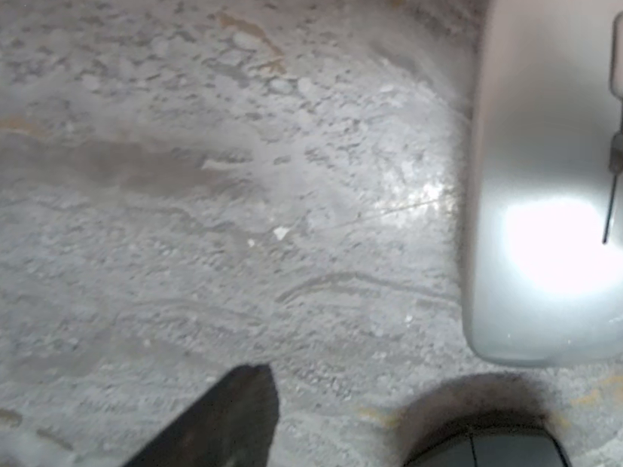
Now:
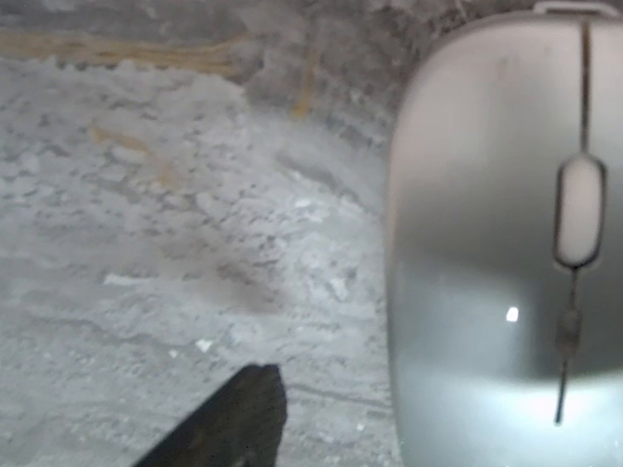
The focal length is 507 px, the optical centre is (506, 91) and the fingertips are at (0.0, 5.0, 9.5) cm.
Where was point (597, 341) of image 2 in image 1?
out of view
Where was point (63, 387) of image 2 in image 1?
[141, 283]
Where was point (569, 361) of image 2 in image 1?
[618, 178]
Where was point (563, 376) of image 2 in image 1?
[606, 195]
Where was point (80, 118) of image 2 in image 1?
[211, 6]
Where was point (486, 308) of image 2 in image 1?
[552, 140]
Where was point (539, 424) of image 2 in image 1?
[589, 246]
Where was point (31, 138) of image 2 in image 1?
[165, 23]
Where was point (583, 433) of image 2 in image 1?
[621, 256]
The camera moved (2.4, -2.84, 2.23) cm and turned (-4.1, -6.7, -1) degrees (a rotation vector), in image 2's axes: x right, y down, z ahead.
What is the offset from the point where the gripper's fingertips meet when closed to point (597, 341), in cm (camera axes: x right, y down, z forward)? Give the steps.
Match in image 1: out of view, so can't triangulate
Estimated depth ~ 7.8 cm
Right of the camera ~ 1.4 cm
Down from the camera ~ 3.6 cm
Offset = (right, down, depth) - fingertips = (1.4, 3.6, 7.8) - (0.0, 5.0, 9.5) = (1.4, -1.4, -1.7) cm
Between the fingers? no
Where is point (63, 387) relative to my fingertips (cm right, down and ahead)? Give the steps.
Match in image 1: (141, 283)
Lens distortion: small
Corrected for the turn = (141, 283) rotated by (4.1, 6.7, 1) degrees = (229, 225)
Disparity in x = 229 - 63 = 166 px
Pixels from centre = 229 - 506 = -277 px
Depth = (focal length * move right - pixels from centre * move ahead) / disparity = (507 * 2.4 - (-277) * 2.23) / 166 = (1216.8 - (-617.71)) / 166 = 1834.51 / 166 = 11.1 cm
Right of the camera ~ -9.7 cm
Down from the camera ~ 6.1 cm
Offset = (right, down, depth) - fingertips = (-9.7, 6.1, 11.1) - (0.0, 5.0, 9.5) = (-9.7, 1.1, 1.6) cm
Between the fingers? no
